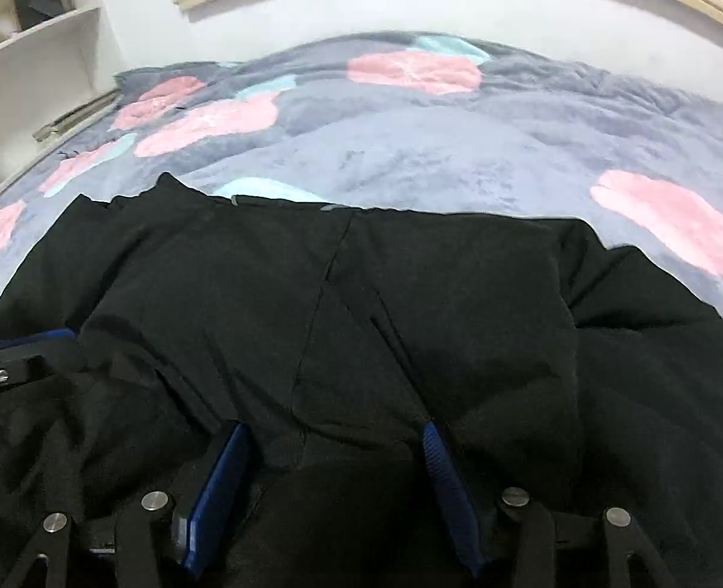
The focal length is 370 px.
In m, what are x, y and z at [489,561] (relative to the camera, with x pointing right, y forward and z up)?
(0.028, 0.059, -0.055)

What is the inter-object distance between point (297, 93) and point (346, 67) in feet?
0.452

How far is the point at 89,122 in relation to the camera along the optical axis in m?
0.746

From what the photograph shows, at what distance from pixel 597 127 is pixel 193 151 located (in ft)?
1.562

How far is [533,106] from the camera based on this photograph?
38.1 centimetres

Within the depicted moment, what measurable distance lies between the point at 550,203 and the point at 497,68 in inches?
15.65

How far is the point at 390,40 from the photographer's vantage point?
59.5 cm

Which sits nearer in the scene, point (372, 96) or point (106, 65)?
point (372, 96)

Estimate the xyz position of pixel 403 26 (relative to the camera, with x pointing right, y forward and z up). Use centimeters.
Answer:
(9.2, 59.5, 54.7)

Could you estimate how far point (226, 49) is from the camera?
2.364ft

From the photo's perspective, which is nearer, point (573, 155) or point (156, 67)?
point (573, 155)

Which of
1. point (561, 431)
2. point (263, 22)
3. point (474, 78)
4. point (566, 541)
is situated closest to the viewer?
point (566, 541)

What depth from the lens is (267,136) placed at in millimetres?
383

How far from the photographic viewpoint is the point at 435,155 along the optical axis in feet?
0.956

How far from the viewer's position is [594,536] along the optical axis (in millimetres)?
59

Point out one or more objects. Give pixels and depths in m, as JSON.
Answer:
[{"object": "grey quilt", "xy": [460, 134], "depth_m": 0.324}]

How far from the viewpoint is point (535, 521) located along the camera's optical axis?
65mm

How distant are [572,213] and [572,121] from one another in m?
0.224
